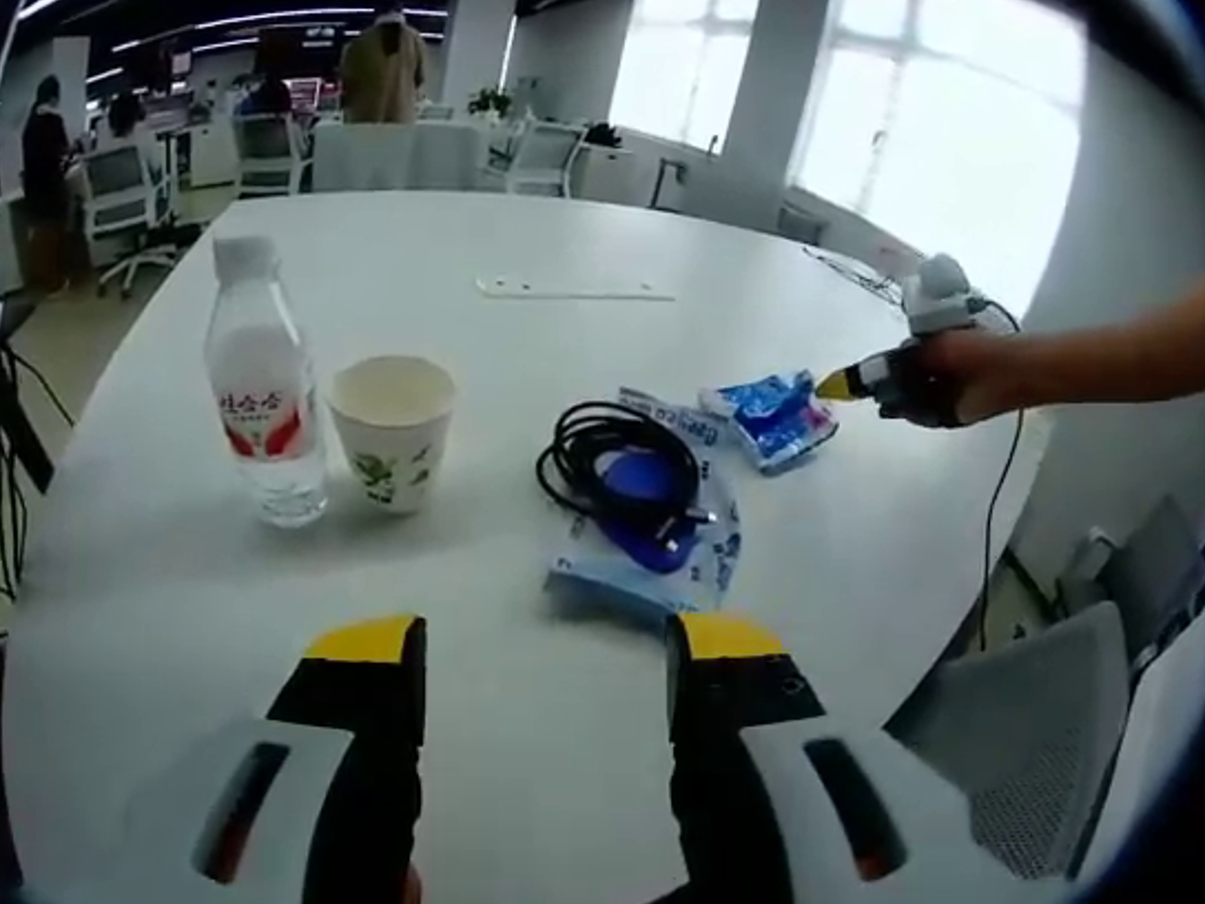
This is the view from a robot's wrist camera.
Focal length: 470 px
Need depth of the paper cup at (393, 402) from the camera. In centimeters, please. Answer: Looks like 27.3 cm.
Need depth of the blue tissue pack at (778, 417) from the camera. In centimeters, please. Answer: Looks like 40.2 cm.
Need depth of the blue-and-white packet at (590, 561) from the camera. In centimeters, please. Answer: Looks like 26.3 cm.
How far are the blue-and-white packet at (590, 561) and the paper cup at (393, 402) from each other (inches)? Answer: Looks like 5.9 in.
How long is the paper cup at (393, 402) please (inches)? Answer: 3.4 in or so.
